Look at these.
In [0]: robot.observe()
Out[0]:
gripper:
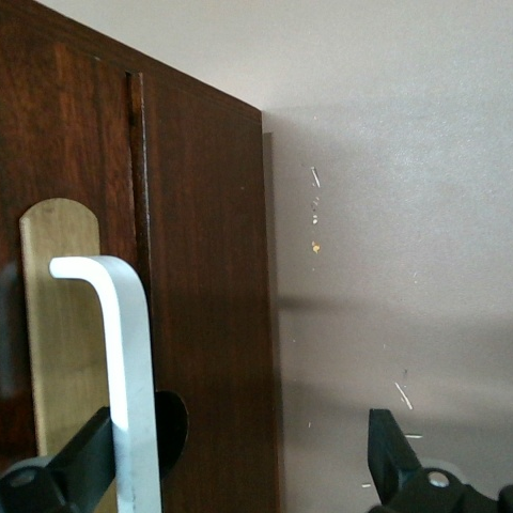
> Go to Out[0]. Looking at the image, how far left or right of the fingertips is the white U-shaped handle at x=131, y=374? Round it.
The left-right offset of the white U-shaped handle at x=131, y=374 with respect to the end effector is 3 centimetres left.
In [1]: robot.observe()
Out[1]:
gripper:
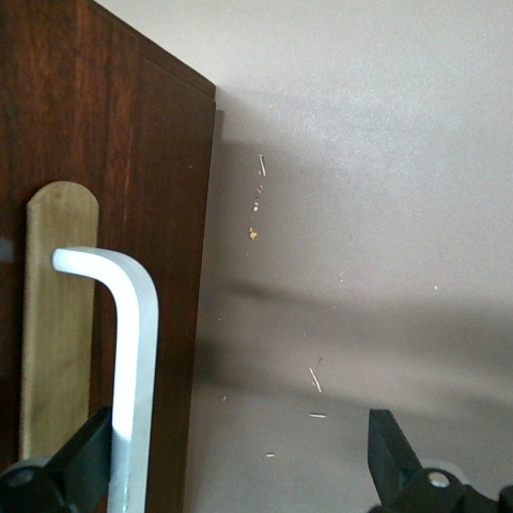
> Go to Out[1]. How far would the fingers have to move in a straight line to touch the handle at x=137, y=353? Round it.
The separation between the fingertips and the handle at x=137, y=353 measures 6 centimetres.
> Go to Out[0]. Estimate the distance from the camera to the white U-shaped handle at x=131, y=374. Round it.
The camera is separated from the white U-shaped handle at x=131, y=374 by 13 centimetres.
